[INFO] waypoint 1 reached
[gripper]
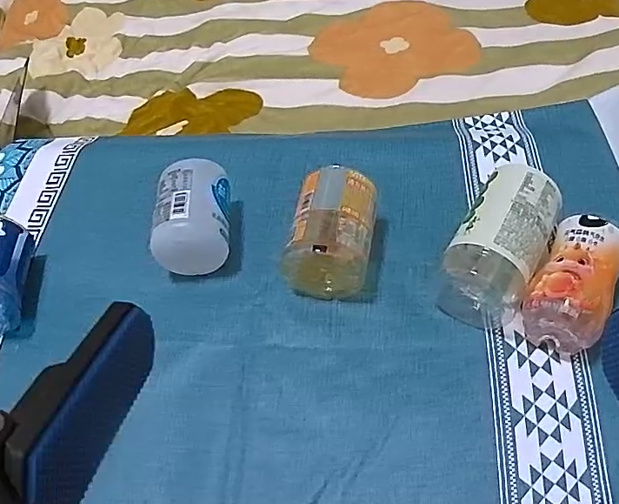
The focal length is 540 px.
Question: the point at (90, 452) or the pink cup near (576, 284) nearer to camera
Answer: point at (90, 452)

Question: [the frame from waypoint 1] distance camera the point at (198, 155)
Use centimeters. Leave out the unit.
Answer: 51.1

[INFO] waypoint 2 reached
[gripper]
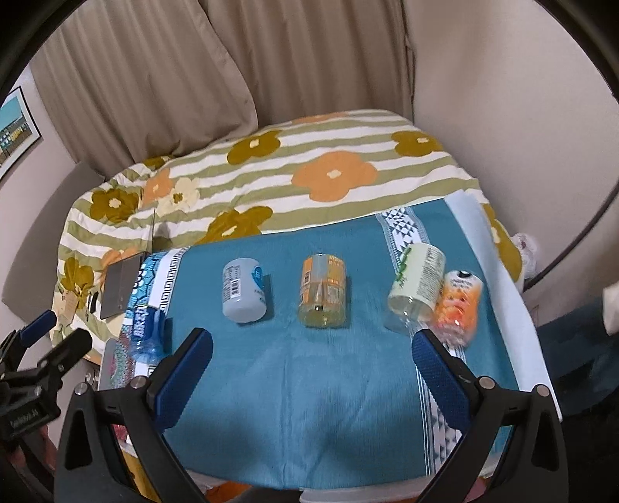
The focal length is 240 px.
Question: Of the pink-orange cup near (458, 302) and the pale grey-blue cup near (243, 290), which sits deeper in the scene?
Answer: pale grey-blue cup

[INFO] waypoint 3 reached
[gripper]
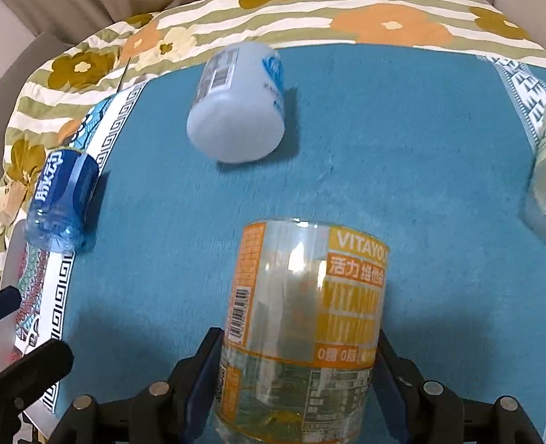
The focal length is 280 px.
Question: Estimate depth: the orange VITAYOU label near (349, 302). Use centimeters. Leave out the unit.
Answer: 7.7

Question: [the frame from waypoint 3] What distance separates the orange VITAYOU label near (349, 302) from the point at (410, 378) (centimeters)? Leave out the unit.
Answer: 3.3

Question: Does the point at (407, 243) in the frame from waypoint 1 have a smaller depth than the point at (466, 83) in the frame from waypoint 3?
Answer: no

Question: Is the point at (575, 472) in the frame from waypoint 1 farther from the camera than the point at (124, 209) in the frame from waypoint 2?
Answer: no

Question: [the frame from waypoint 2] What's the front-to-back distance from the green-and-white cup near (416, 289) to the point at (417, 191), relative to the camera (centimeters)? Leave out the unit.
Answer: 39.7

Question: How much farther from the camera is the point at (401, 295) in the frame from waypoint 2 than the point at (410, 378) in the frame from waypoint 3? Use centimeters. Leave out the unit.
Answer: 19.1

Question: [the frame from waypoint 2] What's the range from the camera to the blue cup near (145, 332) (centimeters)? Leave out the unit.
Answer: 29.2

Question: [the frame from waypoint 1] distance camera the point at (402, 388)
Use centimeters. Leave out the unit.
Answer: 35.2

